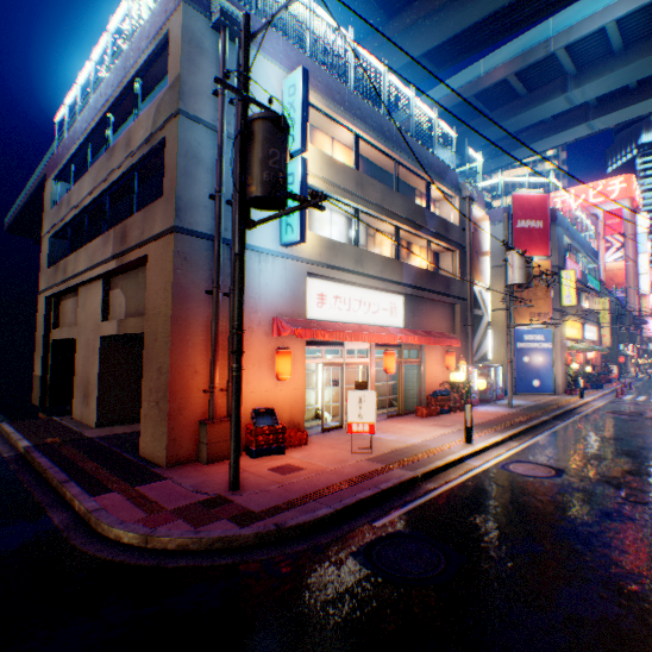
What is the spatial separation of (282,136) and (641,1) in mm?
30888

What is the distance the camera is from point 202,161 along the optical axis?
10.1 meters

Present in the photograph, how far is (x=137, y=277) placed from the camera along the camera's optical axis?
12.6m

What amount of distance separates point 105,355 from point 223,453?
24.0ft

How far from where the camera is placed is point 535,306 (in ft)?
82.6

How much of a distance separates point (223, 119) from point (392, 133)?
8.98 metres

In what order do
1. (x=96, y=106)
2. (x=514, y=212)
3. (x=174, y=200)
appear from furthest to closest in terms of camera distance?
(x=514, y=212) > (x=96, y=106) > (x=174, y=200)

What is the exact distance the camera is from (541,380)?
2481 cm

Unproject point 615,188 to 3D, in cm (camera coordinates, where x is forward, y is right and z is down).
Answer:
(6273, 4924, -2329)

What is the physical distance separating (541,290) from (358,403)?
2054 centimetres

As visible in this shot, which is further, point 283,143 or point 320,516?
point 283,143

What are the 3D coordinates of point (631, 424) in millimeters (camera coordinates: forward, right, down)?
(15653, 12990, 4173)

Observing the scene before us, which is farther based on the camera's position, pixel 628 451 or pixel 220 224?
pixel 628 451

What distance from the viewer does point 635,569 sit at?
507 centimetres

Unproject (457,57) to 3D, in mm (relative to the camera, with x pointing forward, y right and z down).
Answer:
(29742, 10444, -21177)

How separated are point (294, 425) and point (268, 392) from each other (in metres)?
1.51

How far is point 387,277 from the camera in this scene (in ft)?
51.9

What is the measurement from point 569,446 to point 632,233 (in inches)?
2696

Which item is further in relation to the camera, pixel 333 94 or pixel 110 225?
pixel 110 225

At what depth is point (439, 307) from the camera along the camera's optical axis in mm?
19517

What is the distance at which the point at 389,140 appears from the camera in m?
16.4

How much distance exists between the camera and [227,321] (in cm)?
1044

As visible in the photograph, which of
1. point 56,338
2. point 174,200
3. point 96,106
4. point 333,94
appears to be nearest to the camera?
point 174,200
